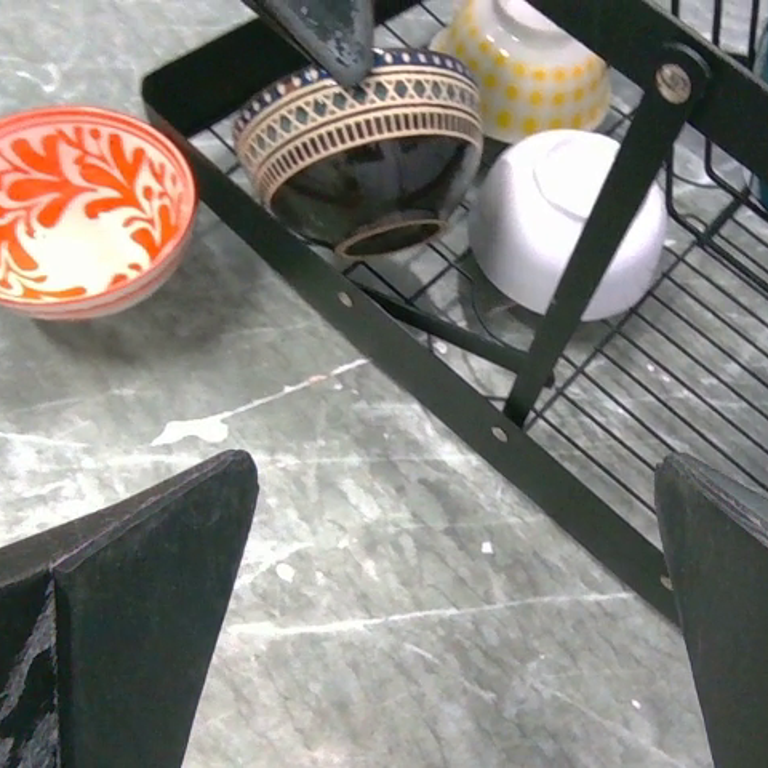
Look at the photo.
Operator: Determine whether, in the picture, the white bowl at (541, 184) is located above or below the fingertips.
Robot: Above
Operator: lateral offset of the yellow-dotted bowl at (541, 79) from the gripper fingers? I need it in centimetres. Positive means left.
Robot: -4
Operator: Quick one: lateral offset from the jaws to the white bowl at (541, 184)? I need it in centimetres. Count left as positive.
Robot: -3
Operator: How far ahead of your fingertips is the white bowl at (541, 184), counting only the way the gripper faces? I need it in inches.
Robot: 8
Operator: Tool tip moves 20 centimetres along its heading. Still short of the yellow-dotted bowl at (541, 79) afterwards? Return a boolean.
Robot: True
